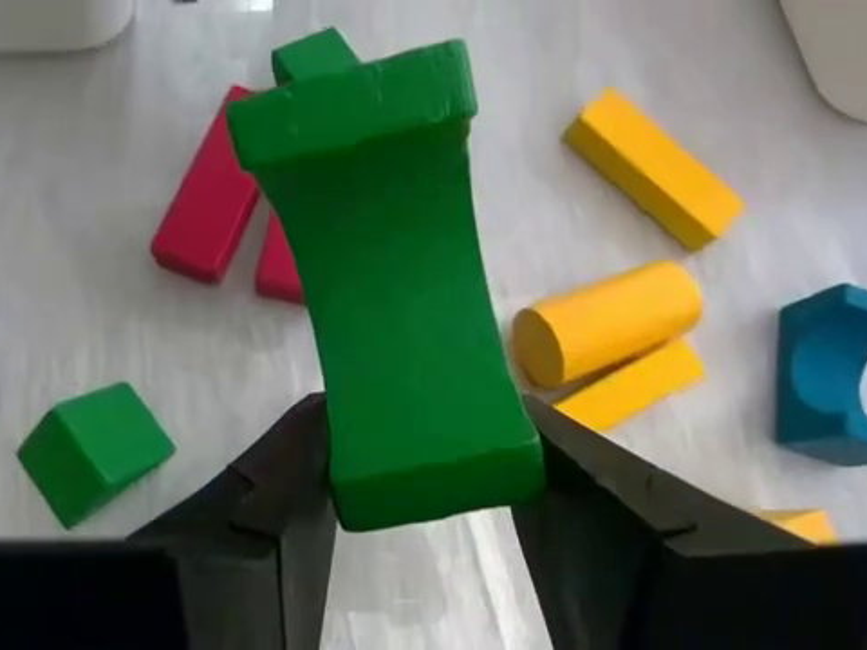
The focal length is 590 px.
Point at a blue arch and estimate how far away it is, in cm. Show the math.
Position in the image: (844, 369)
Opposite edges: (849, 284), (849, 464)
Size in pixels = 464 - 284 = 180 px
True size ≈ 6.7 cm
Distance from the camera = focal length × true size / size in pixels = 590 × 6.7 / 180 = 22.0 cm
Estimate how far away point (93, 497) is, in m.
0.17
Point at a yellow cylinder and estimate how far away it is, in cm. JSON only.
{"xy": [609, 324], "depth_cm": 20.1}
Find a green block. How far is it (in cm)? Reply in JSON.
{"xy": [383, 271], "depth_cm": 8.2}
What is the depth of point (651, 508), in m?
0.06
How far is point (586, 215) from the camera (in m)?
0.25
